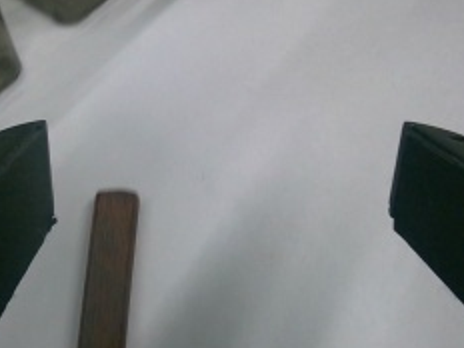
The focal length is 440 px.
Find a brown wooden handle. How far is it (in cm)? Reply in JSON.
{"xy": [109, 271], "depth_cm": 14.9}
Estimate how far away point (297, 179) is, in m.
0.178
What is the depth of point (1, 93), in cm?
20.0
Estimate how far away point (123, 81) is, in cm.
20.6
